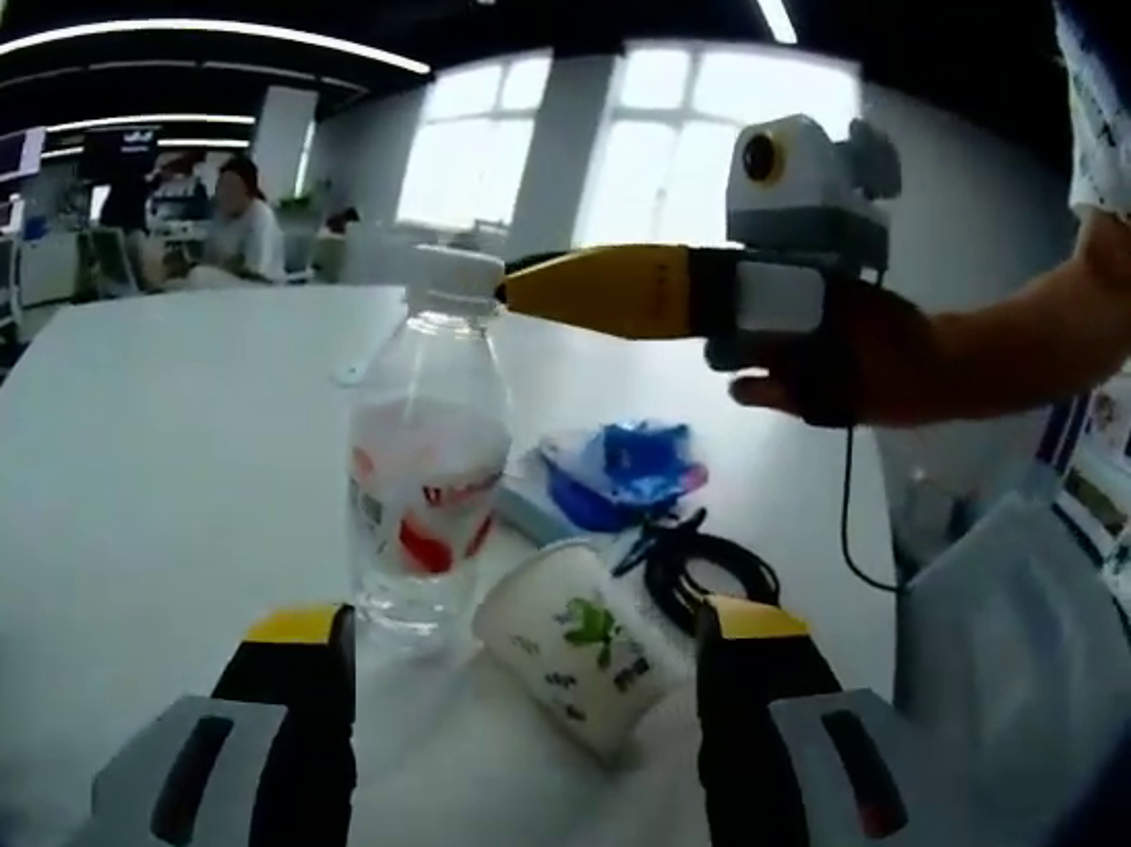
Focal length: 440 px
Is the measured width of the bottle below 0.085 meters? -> yes
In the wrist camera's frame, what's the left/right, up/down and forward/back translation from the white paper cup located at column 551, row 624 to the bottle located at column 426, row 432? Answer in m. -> 0.042 left, 0.076 up, 0.023 back
